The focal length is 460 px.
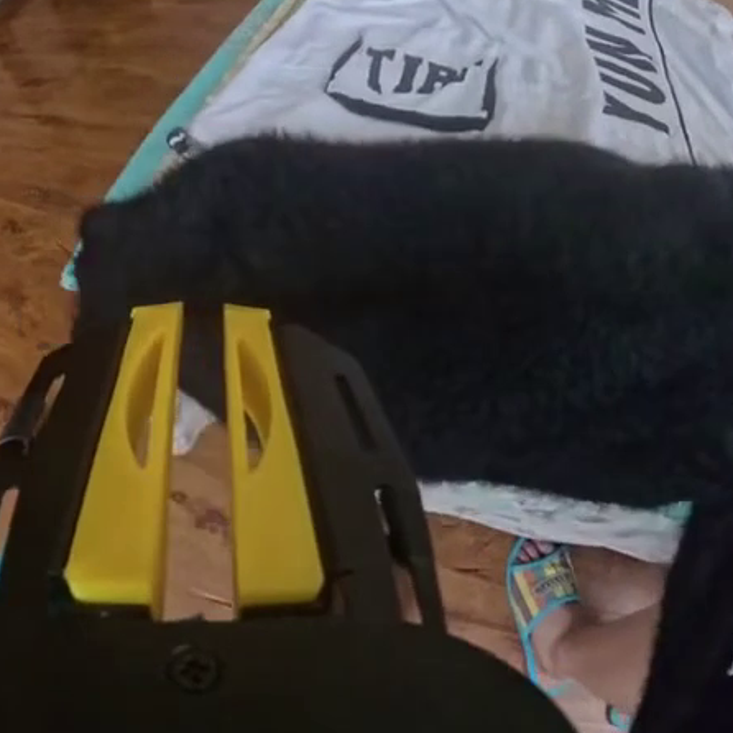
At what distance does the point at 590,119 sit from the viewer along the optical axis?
36.7 cm

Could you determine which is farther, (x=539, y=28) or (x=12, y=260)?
(x=12, y=260)

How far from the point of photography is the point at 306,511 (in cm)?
7.5

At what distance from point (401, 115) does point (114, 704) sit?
405mm

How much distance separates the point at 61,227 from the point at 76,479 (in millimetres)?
1189

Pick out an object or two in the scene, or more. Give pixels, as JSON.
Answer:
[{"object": "black long sleeve", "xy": [534, 291]}]

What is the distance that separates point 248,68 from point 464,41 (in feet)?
0.75

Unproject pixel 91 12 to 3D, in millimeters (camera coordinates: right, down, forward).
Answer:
(-1056, -1503, 1328)

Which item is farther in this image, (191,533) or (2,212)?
(2,212)

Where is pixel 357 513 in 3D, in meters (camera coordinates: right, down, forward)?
(-0.001, 0.024, 0.077)

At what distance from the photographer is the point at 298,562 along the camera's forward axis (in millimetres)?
69

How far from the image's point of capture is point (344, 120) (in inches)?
13.59

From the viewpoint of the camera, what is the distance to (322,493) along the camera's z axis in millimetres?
78

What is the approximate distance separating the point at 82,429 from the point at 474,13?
574 millimetres

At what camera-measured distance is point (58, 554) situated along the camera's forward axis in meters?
0.06

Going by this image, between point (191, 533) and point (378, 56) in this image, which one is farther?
point (191, 533)

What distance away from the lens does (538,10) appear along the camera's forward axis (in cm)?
45.5

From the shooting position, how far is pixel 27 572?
0.05 meters
